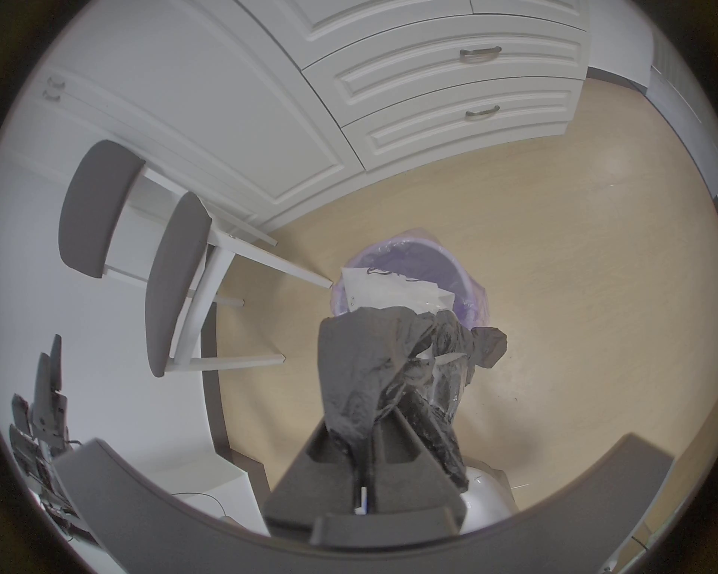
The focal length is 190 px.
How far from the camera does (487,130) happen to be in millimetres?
430

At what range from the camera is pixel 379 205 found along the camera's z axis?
0.636m

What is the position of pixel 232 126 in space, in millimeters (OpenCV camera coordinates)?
(-318, -407, 343)

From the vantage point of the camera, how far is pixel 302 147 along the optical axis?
46.5 cm

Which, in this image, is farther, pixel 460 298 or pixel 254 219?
pixel 254 219

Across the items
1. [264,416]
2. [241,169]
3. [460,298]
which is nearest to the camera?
[460,298]

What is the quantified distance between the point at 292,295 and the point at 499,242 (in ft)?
2.298

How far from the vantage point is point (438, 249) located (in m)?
0.291

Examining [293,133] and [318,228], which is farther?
[318,228]

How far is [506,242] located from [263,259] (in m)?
0.619

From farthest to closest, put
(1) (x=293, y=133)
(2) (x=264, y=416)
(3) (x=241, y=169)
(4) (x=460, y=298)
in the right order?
(2) (x=264, y=416), (3) (x=241, y=169), (1) (x=293, y=133), (4) (x=460, y=298)

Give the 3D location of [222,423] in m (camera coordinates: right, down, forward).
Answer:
(-0.683, 0.678, 0.719)

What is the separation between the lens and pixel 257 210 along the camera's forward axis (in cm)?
67.2

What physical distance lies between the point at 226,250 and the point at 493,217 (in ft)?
2.199

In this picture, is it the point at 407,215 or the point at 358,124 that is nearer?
the point at 358,124

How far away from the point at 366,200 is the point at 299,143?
30.0 centimetres

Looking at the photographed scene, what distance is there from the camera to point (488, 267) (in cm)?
45.6

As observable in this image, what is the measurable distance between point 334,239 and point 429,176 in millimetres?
398

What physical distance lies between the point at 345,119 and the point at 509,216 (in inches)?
20.54

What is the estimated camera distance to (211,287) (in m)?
0.328

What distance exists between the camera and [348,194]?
0.703 m

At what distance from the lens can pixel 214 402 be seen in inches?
28.68

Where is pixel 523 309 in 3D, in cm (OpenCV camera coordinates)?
(41.6, 5.4, 39.9)
